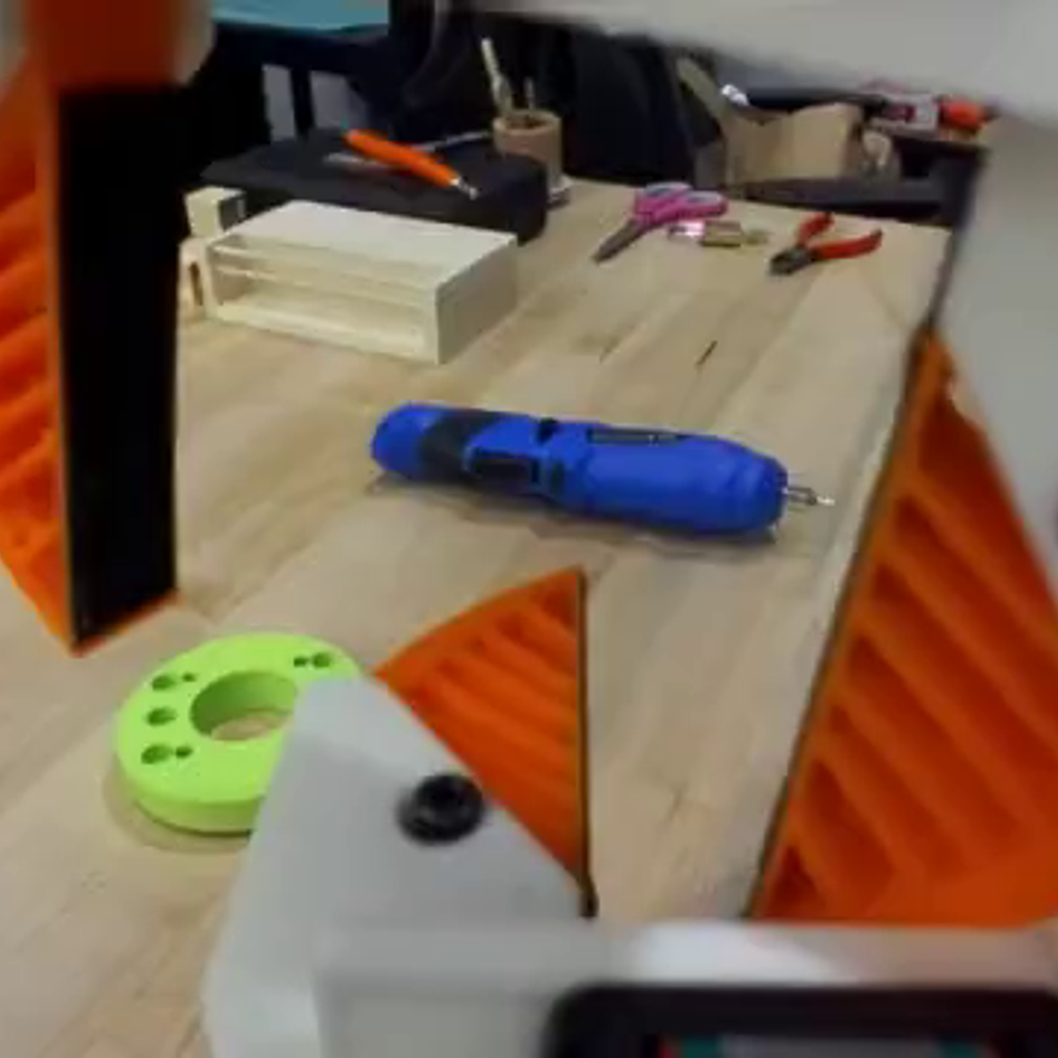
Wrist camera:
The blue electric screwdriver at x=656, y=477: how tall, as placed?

44 mm

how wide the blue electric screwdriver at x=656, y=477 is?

44 mm

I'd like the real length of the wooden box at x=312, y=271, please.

214 mm

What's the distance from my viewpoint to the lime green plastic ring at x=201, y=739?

369 mm

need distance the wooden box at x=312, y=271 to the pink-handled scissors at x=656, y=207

353 mm

